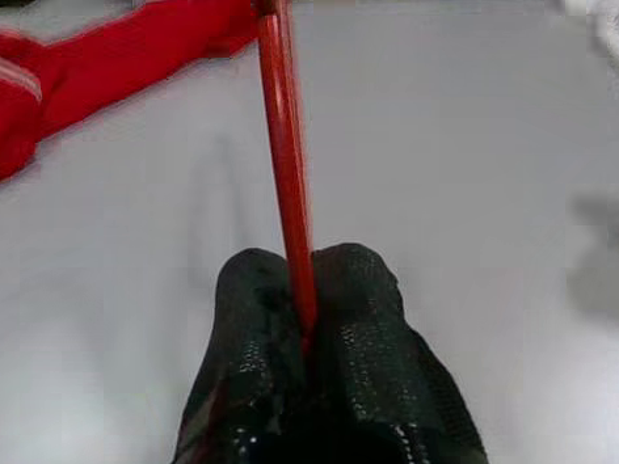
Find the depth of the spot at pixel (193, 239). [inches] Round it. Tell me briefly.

About 11 inches.

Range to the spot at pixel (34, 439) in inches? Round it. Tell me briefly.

It's about 7 inches away.

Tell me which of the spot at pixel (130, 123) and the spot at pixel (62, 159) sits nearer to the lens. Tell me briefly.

The spot at pixel (62, 159), I think.

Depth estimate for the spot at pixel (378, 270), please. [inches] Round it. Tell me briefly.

Looks like 3 inches.

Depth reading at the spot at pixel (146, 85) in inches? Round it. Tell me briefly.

The depth is 17 inches.

